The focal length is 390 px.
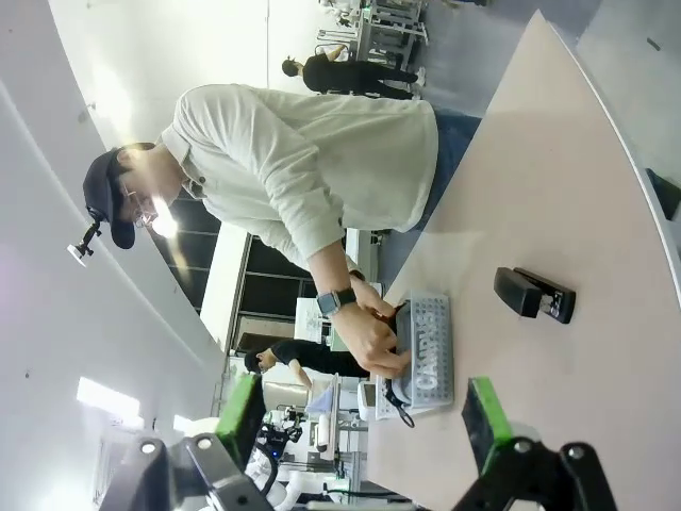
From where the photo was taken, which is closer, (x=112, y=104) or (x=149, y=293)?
(x=149, y=293)

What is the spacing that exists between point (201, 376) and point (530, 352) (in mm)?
4909

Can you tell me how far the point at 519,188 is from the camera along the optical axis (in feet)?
1.468

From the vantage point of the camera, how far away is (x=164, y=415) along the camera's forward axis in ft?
11.242

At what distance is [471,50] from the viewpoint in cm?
260.4

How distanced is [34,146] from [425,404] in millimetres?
2437

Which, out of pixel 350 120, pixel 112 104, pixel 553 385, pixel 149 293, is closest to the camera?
pixel 553 385

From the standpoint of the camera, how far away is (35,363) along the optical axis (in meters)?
1.694

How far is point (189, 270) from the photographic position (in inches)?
214.96

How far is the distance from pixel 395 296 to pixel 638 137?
1019 mm

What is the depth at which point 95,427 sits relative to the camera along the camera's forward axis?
2203 millimetres

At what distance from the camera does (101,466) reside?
2161 mm

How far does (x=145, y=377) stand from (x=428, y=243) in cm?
319.9

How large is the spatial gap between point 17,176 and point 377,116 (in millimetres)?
2054

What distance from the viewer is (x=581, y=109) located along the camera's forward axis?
1.033 feet

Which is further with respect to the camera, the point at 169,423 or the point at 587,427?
the point at 169,423

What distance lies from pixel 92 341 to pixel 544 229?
9.368 feet

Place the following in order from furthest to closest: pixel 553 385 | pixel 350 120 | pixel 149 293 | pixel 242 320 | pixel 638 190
pixel 242 320 > pixel 149 293 > pixel 350 120 > pixel 553 385 > pixel 638 190

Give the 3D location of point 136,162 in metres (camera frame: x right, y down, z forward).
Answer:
(-0.474, -0.235, 0.789)

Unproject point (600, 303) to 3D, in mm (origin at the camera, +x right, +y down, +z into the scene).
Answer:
(228, 35, 283)

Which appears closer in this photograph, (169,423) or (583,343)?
(583,343)

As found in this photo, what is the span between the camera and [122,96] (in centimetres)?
363.3

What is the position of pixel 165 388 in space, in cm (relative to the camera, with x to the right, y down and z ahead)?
(-179.3, 127.6, 352.8)
